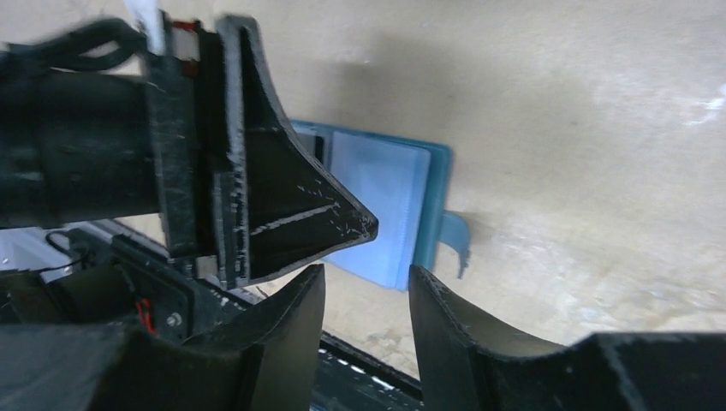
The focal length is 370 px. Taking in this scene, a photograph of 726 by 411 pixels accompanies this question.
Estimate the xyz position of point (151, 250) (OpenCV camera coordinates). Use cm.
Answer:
(-23.1, 4.2, 39.0)

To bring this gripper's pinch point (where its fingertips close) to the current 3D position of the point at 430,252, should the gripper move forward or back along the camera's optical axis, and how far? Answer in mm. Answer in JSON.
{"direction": "forward", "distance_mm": 96}

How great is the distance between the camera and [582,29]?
7.26 inches

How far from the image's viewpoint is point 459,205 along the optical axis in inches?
9.23

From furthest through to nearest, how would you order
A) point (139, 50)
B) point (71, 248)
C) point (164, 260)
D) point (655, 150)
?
point (71, 248), point (164, 260), point (655, 150), point (139, 50)

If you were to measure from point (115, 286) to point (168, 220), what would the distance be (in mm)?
323

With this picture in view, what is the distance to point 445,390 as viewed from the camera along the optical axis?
0.075 metres

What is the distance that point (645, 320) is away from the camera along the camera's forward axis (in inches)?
8.06

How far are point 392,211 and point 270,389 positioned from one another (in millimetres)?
179

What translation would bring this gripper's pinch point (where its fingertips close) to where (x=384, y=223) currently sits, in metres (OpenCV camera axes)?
(0.012, -0.018, 0.096)

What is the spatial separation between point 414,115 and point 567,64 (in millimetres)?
86

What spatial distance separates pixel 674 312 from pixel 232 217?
9.00 inches

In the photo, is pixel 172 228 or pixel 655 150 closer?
pixel 172 228

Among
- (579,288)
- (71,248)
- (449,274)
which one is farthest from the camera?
(71,248)

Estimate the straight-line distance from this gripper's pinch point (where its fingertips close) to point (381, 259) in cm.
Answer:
10.2

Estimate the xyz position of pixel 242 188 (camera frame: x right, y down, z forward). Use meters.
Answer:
(-0.046, -0.008, 0.135)

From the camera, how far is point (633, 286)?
0.203m

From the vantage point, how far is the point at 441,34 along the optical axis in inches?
8.42

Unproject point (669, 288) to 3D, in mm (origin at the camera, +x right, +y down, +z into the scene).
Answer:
(160, 41, 196)

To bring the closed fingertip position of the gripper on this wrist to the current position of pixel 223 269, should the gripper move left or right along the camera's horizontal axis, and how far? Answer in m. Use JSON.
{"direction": "left", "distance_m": 0.053}

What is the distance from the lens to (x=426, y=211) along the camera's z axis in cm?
23.4

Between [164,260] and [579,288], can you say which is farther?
[164,260]

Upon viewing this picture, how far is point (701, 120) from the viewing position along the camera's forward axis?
0.173m

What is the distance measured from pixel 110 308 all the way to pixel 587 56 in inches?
17.72

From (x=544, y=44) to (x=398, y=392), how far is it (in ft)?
0.847

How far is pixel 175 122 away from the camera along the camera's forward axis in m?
0.122

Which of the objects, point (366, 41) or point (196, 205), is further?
point (366, 41)
